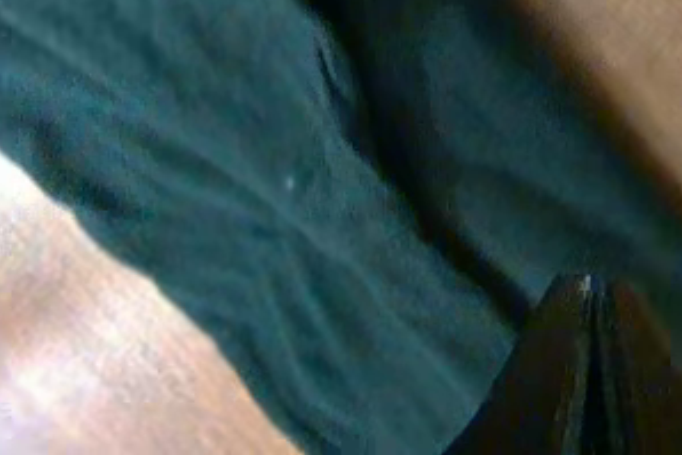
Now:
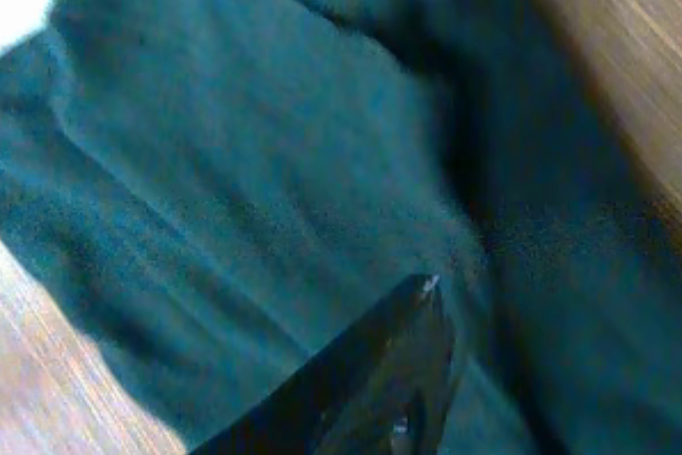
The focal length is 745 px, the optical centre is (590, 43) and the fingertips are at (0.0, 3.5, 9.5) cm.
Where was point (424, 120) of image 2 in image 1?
out of view
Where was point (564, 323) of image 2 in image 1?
[429, 108]
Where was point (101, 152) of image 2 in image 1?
[36, 30]
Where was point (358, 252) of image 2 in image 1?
[254, 78]
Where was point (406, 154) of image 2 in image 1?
out of view
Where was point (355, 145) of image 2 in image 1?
out of view
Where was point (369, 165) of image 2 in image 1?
out of view
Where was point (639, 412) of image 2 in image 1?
[503, 177]
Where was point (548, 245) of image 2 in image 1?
[408, 42]
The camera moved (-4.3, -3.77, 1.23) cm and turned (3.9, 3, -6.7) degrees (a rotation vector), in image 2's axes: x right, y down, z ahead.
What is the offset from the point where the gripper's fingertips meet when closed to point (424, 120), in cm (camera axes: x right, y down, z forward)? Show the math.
In image 1: out of view, so can't triangulate
Depth ~ 15.3 cm
Right of the camera = (x - centre x) * depth / focal length = (424 - 590) * 15.3 / 745 = -3.4 cm
Down from the camera = (y - centre y) * depth / focal length = (120 - 43) * 15.3 / 745 = 1.6 cm
From the fingertips = (right, down, depth) - fingertips = (-3.4, 1.6, 15.3) - (0.0, 3.5, 9.5) = (-3.4, -1.9, 5.8) cm
Would closing now pinch that exact spot? no
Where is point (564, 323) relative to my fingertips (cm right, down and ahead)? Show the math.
In image 1: (429, 108)
Lens distortion: small
With the camera's turn undone = (429, 108) rotated by (-3.9, -3, 6.7) degrees = (377, 139)
Disparity in x = 377 - 564 = -187 px
Pixels from centre = 377 - 590 = -213 px
Depth = (focal length * move right - pixels from centre * move ahead) / disparity = (745 * (-4.3) - (-213) * 1.23) / (-187) = (-3203.5 - (-261.99)) / (-187) = -2941.51 / (-187) = 15.7 cm
Right of the camera = (x - centre x) * depth / focal length = (564 - 590) * 15.7 / 745 = -0.5 cm
Down from the camera = (y - centre y) * depth / focal length = (323 - 43) * 15.7 / 745 = 5.9 cm
From the fingertips = (right, down, depth) - fingertips = (-0.5, 5.9, 15.7) - (0.0, 3.5, 9.5) = (-0.5, 2.4, 6.2) cm
Would closing now pinch that exact spot? no
